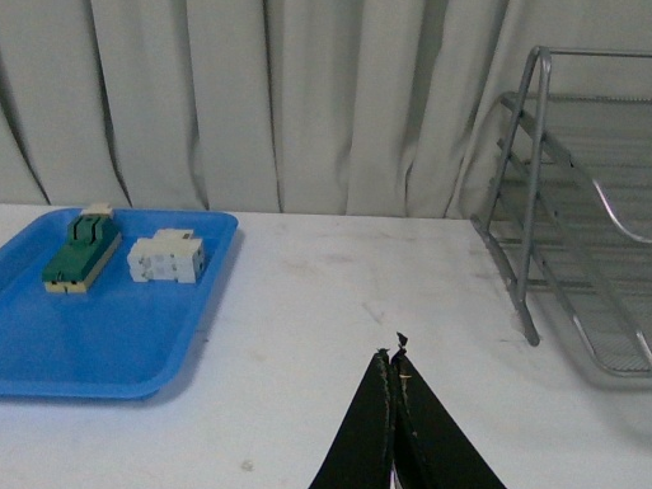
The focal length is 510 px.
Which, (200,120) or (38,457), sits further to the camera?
(200,120)

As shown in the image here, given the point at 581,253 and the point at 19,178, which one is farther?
the point at 19,178

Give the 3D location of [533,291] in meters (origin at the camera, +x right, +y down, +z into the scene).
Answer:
(0.245, 0.056, 0.594)

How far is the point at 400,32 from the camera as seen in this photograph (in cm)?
59.3

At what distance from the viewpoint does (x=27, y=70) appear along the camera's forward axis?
0.642m

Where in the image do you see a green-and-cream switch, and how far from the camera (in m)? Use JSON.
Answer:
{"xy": [84, 253], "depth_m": 0.594}

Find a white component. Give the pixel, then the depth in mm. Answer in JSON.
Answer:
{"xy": [168, 258], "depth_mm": 580}

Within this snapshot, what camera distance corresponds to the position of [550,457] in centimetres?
39.7

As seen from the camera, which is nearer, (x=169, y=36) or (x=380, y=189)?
(x=169, y=36)

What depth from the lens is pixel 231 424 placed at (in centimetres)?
41.8

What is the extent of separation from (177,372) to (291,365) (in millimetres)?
108

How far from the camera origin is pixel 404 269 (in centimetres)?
63.3

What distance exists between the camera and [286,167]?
2.315 feet

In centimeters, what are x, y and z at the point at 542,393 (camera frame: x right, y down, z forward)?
(19.8, 13.6, 45.7)

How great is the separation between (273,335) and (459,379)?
0.613ft

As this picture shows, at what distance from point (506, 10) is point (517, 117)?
0.421ft

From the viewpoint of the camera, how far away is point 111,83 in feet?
2.119

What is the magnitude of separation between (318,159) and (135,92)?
25.0 centimetres

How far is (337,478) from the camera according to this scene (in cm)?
6.6
